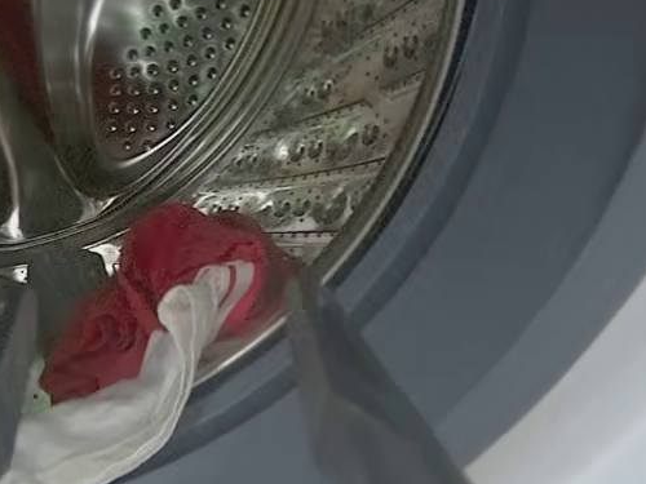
1. distance from camera to the grey door seal near (x=513, y=203) in millimetres? Just the number.
200
2. depth from camera for the spot at pixel (x=560, y=310)
Report lengths in millimetres. Just the number.
193
3. If you stretched a string from the grey door seal near (x=513, y=203) straight to the spot at pixel (x=395, y=251), how long would it be in millimetres? Just the number.
52
4. Between the spot at pixel (x=242, y=314) and the spot at pixel (x=78, y=234), which is further from where the shot was taken?
spot at pixel (x=78, y=234)
5. How far back from the lens is the spot at pixel (x=395, y=251) in millimetres? Just the number.
241
6. Camera distance of the spot at pixel (x=255, y=398) in millimetres? Just the number.
258
7. Camera-to-spot at pixel (x=149, y=107) range in millimetres? Just the number.
530
8. Is the gap between the camera and the spot at pixel (x=544, y=382) smaller than 100 mm? (yes/no)
no
